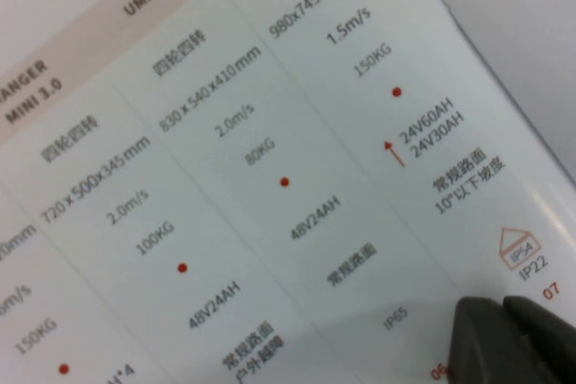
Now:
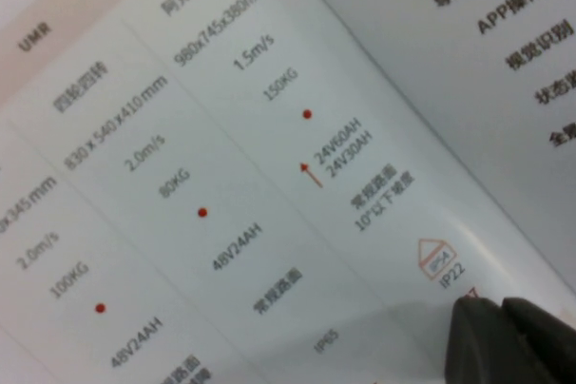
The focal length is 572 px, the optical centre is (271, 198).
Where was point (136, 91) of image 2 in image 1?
[230, 60]
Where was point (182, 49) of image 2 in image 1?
[278, 21]
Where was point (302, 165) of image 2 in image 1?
[386, 144]
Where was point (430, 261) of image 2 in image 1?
[511, 251]
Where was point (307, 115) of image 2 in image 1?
[396, 93]
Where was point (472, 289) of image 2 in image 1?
[553, 284]
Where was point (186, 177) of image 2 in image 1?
[272, 146]
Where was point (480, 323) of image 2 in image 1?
on the gripper
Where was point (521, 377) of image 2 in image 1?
on the gripper
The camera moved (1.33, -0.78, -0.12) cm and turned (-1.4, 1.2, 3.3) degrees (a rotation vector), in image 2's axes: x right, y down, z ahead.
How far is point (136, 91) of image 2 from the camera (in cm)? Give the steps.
Match in image 1: (230, 60)
Lens distortion: small
With the camera's turn undone = (230, 60) rotated by (1.4, -1.2, -3.3) degrees = (209, 48)
Shift in x = 209 − 136 = 73 px
Pixels from centre = 209 − 271 = -62 px
Depth = (focal length × move right − pixels from centre × move ahead) ÷ shift = (572 × 1.33 − (-62) × (-0.12)) ÷ 73 = (760.76 − 7.44) ÷ 73 = 753.32 ÷ 73 = 10.3 cm
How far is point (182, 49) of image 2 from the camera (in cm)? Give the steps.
Match in image 1: (278, 21)
Lens distortion: small
With the camera's turn undone = (278, 21) rotated by (1.4, -1.2, -3.3) degrees = (255, 6)
Shift in x = 255 − 182 = 73 px
Pixels from centre = 255 − 271 = -16 px
Depth = (focal length × move right − pixels from centre × move ahead) ÷ shift = (572 × 1.33 − (-16) × (-0.12)) ÷ 73 = (760.76 − 1.92) ÷ 73 = 758.84 ÷ 73 = 10.4 cm
